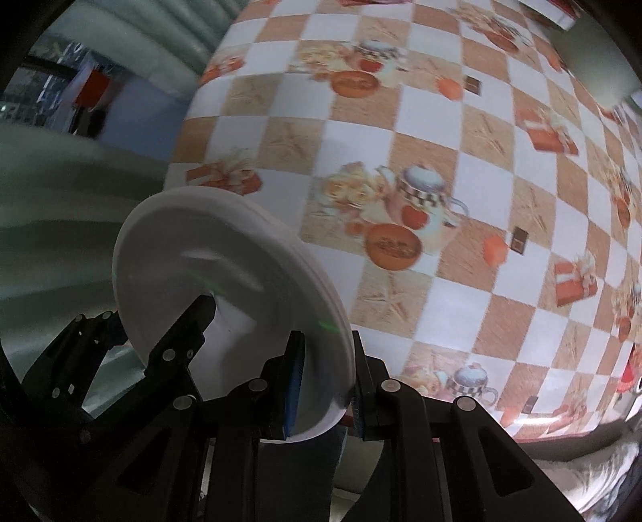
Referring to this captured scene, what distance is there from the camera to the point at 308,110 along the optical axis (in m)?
0.20

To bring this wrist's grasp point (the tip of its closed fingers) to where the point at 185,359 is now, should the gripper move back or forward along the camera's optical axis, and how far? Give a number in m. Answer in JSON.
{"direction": "back", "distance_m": 0.038}

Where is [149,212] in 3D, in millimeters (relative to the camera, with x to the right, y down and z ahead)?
(-71, -25, 82)

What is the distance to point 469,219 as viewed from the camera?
0.19m

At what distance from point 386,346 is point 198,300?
16.6 centimetres

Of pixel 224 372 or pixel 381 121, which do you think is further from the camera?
pixel 381 121

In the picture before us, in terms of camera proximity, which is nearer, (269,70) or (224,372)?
(224,372)

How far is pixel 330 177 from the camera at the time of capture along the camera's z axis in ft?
0.69

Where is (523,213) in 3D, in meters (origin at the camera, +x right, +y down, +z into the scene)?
(0.194, -0.057, 0.175)

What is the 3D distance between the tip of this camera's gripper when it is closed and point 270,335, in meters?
0.03

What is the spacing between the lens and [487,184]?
18.2cm

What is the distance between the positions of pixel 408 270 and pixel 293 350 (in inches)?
5.67

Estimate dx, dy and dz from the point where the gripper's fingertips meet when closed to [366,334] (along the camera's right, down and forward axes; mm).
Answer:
(39, 20, 89)

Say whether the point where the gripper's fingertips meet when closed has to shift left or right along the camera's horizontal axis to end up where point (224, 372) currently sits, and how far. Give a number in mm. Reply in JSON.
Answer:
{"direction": "left", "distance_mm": 63}

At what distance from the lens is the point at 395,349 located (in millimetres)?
214

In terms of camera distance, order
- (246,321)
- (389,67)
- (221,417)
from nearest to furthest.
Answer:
(221,417) < (246,321) < (389,67)

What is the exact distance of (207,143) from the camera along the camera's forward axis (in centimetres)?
22.6

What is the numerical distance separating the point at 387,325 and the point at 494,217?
0.14 m

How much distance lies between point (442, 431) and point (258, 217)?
0.09 metres

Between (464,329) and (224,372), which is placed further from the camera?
(464,329)

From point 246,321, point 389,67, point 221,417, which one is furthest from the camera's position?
point 389,67

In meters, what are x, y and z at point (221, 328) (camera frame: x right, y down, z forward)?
(-0.061, 0.034, 0.139)

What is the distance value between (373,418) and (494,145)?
0.25 meters

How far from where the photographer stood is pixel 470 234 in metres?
0.19

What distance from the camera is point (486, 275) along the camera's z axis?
0.19m

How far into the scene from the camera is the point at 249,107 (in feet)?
0.70

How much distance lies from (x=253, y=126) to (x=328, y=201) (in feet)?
0.38
